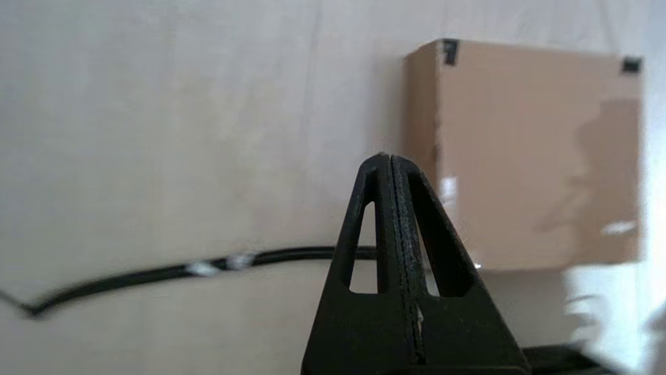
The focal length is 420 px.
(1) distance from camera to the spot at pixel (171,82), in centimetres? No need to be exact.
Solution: Measured from the camera, the spot at pixel (171,82) is 59 centimetres away.
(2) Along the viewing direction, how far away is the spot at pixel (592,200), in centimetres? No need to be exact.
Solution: Seen from the camera, the spot at pixel (592,200) lies at a depth of 59 centimetres.
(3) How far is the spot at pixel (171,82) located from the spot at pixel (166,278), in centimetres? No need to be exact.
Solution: Going straight from the spot at pixel (171,82) to the spot at pixel (166,278) covers 28 centimetres.
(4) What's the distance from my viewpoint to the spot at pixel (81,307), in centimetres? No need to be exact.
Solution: In camera coordinates, the spot at pixel (81,307) has a depth of 60 centimetres.
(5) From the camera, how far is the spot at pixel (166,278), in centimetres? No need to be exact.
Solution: The spot at pixel (166,278) sits 62 centimetres from the camera.
